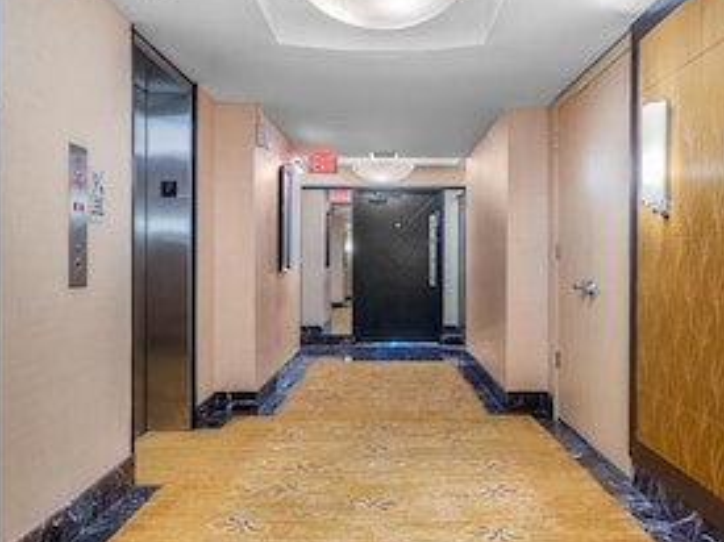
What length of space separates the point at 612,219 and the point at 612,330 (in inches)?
27.1

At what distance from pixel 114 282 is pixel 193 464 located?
142 centimetres

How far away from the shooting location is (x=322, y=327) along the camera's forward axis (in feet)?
42.4

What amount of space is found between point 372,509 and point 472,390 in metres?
3.94

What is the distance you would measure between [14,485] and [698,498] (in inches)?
112

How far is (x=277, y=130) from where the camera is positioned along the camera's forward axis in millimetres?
8085

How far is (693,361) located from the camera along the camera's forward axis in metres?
3.56

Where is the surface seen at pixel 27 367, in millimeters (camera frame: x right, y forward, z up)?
(-1331, 3246, -384)

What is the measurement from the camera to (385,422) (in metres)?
6.37

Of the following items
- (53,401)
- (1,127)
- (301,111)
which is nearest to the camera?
(1,127)

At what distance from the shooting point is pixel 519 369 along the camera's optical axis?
6.79 meters

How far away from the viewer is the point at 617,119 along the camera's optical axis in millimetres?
4807

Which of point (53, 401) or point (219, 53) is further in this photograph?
point (219, 53)

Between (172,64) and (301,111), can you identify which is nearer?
(172,64)

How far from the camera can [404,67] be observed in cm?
541

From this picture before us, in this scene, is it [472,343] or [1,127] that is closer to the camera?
[1,127]

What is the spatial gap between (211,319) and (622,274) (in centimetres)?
342

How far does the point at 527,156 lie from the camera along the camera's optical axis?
6848 mm

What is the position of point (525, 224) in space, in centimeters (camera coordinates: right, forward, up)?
(142, 685, 40)

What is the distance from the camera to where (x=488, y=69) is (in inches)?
214

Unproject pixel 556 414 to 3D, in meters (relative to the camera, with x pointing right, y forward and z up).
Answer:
(1.61, 6.51, -1.18)

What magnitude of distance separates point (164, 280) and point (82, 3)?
2.43 meters

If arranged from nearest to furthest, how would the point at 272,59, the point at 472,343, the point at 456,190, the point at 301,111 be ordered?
the point at 272,59, the point at 301,111, the point at 472,343, the point at 456,190
